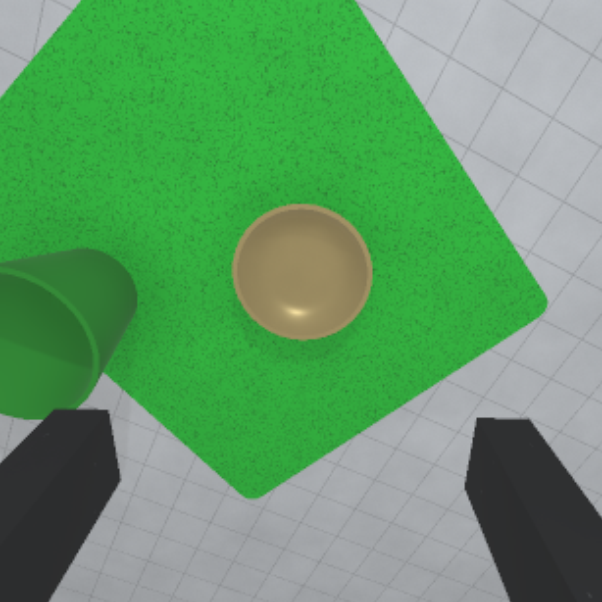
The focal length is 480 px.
With 8 centimeters more along my pointing direction, would I still be short of the cup? Format: JSON
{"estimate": true}

Lateral offset, tool tip to the cup? Use centimetres. Format: JSON Positive means right.
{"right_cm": -17.6}

Operator check: the point at [344, 189] left or right of TCP? Format: JSON
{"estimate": "right"}

do i go right to grab the point at [138, 283]? Format: JSON
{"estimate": false}

Report the distance the bowl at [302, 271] lies ahead of the fingertips along the gripper's heading. Use centimetres. Format: JSON
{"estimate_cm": 19.9}

What's the remaining forward stroke to the point at [344, 189]? Use centimetres. Format: JSON
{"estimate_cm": 20.1}

